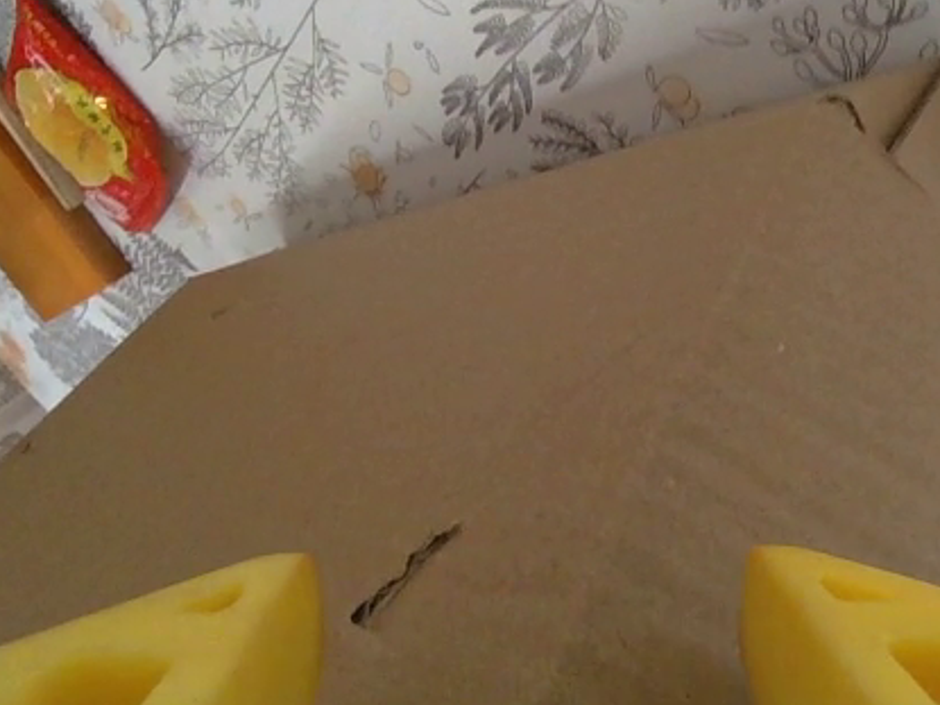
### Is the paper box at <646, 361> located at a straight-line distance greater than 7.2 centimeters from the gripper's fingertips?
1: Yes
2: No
2

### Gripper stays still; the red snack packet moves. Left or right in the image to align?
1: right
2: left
1

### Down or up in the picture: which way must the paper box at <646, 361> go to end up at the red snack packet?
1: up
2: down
1

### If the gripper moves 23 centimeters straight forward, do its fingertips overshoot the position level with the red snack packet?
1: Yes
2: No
2

